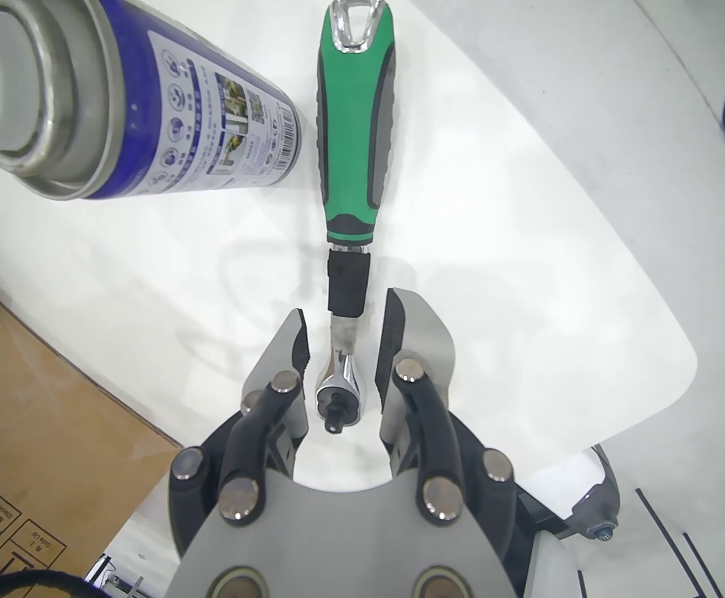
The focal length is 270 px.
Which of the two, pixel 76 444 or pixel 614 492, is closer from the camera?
pixel 76 444

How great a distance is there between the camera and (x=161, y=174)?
0.07 metres

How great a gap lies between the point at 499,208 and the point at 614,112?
741 millimetres

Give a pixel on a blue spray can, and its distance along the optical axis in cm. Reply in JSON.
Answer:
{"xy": [169, 112], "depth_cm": 5.8}

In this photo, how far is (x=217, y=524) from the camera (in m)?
0.05

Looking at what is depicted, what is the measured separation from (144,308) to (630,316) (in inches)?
11.80

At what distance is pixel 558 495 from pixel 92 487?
81.6cm

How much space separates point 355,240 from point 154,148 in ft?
0.26

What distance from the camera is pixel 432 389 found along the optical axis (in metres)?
0.08

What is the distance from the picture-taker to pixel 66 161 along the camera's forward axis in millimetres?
50

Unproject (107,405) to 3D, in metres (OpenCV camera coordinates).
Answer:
(-0.226, 0.095, 0.236)

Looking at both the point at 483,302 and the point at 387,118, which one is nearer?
the point at 387,118

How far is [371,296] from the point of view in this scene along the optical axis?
15.6cm

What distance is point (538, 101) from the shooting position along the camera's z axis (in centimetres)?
56.4

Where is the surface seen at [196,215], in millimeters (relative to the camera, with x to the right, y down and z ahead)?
(-92, -48, 152)

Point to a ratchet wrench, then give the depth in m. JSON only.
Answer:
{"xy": [352, 131], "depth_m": 0.099}

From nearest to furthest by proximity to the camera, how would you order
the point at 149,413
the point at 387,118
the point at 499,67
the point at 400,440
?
the point at 400,440, the point at 387,118, the point at 149,413, the point at 499,67

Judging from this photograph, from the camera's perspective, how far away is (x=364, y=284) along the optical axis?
0.14m

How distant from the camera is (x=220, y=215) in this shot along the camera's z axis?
0.15m
